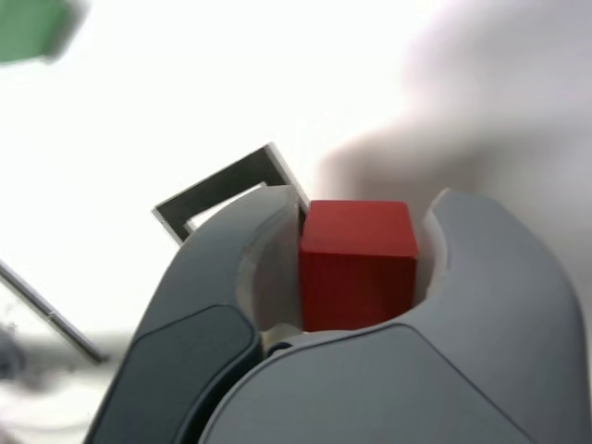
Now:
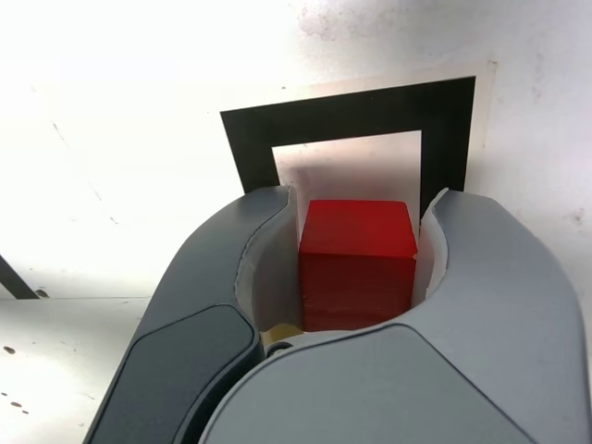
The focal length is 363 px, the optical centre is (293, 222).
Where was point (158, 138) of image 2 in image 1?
[129, 231]
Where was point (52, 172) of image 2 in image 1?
[86, 268]
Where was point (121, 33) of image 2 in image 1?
[91, 181]
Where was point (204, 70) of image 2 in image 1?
[135, 187]
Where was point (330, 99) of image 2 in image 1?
[203, 181]
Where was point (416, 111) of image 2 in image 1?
[252, 172]
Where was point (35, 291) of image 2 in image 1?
[104, 355]
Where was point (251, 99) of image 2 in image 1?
[164, 195]
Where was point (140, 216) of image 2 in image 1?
[140, 284]
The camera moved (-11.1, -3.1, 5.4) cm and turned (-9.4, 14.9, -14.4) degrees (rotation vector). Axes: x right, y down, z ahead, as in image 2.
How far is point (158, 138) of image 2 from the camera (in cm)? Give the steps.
Same point in image 1: (129, 231)
Lens distortion: small
With the camera's turn undone = (129, 231) rotated by (9.4, -14.9, 14.4) degrees = (4, 105)
Disparity in x = 4 - 158 = -154 px
Pixels from centre = 4 - 293 = -289 px
Depth = (focal length * move right - pixels from centre * move ahead) / disparity = (363 * (-11.1) - (-289) * 5.4) / (-154) = (-4029.3 - (-1560.6)) / (-154) = -2468.7 / (-154) = 16.0 cm
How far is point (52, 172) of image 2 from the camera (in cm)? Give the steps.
Same point in image 1: (86, 268)
Lens distortion: small
With the camera's turn undone = (86, 268) rotated by (9.4, -14.9, 14.4) degrees = (-64, 133)
Disparity in x = -64 - 52 = -116 px
Pixels from centre = -64 - 293 = -357 px
Depth = (focal length * move right - pixels from centre * move ahead) / disparity = (363 * (-11.1) - (-357) * 5.4) / (-116) = (-4029.3 - (-1927.8)) / (-116) = -2101.5 / (-116) = 18.1 cm
